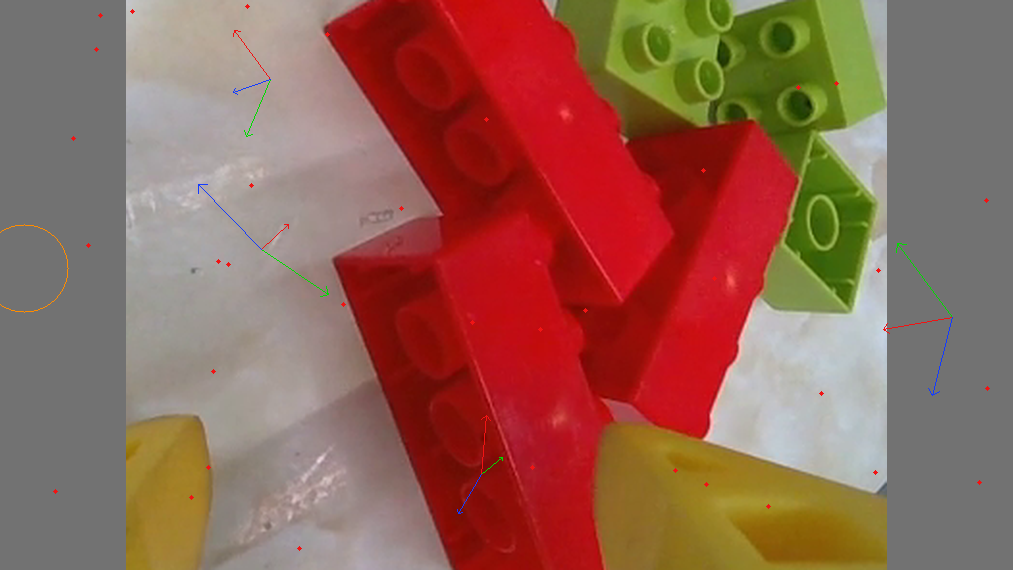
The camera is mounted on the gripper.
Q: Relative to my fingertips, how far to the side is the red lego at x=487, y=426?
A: 0.5 inches right.
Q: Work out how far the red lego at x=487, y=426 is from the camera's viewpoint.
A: 4.5 inches.
